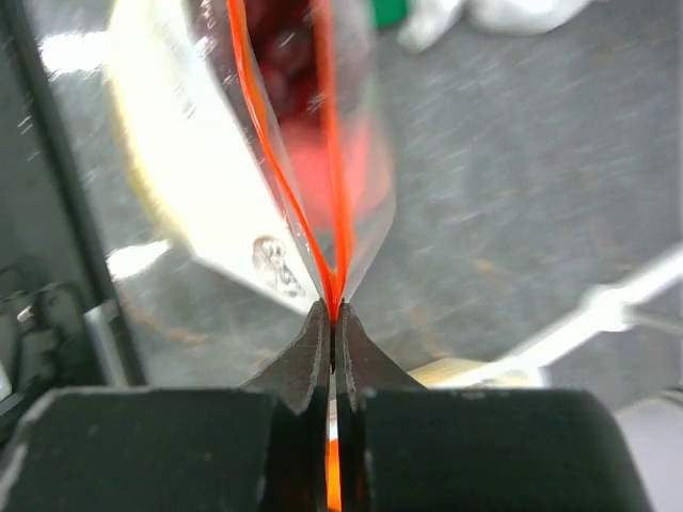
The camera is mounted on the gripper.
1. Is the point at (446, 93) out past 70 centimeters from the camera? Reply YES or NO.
NO
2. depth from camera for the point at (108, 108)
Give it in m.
0.339 meters
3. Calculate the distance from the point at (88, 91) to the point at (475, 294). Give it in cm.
42.5 centimeters
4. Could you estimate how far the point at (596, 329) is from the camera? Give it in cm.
51.7 centimeters
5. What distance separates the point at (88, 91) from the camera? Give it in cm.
33.3 centimeters
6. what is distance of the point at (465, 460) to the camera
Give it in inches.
1.2 inches
